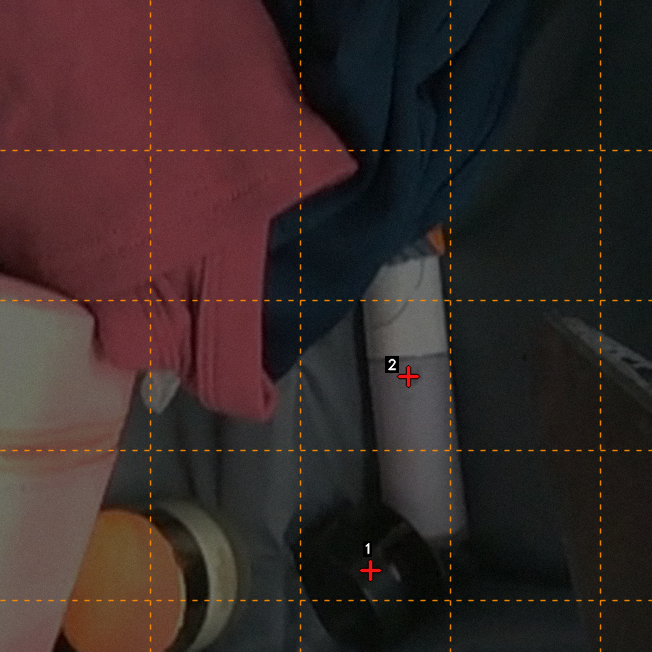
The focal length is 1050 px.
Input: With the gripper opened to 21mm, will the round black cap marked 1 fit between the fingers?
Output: No.
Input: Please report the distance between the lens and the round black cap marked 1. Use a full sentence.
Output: Seen from the camera, the round black cap marked 1 lies at a depth of 364mm.
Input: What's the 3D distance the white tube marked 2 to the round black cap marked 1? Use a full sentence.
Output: From the white tube marked 2 to the round black cap marked 1 it is 70mm.
